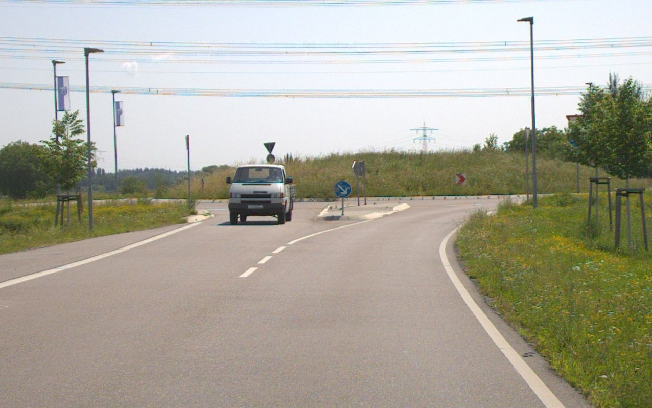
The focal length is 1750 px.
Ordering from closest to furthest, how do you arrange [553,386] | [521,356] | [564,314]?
[553,386] → [521,356] → [564,314]

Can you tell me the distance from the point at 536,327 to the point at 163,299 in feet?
17.1

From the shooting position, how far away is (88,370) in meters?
13.5

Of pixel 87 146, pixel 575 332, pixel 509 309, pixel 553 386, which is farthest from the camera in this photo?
pixel 87 146

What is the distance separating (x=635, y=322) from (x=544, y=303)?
235 cm

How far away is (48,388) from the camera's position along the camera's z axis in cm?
1248

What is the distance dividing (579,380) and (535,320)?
17.4 feet

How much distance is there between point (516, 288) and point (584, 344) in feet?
26.0

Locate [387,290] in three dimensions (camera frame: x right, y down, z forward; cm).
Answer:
(81, 114, 2331)

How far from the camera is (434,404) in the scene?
11.5 metres

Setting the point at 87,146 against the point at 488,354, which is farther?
the point at 87,146

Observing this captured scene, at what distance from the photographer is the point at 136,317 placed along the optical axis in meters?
18.5

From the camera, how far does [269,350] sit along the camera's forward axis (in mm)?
15086

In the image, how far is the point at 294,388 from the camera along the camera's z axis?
12.5 meters

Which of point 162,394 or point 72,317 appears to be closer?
point 162,394

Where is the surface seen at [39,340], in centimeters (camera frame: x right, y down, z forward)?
(-259, 123, 1592)

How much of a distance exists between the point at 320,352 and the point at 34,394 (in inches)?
134

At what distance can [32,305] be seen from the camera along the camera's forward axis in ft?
67.6

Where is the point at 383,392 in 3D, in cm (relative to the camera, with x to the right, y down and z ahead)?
(40, 130, 1217)

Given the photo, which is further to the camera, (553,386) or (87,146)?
(87,146)

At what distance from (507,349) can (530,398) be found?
3396mm

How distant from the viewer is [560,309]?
17846mm

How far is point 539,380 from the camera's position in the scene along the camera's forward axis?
506 inches
